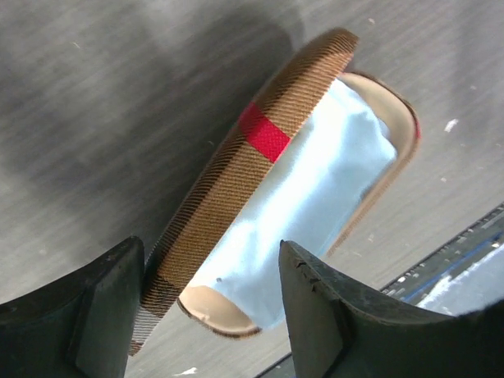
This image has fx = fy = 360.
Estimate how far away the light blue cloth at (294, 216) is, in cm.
18.5
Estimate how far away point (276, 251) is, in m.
0.188
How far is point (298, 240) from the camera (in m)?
0.183
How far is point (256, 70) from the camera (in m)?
0.156
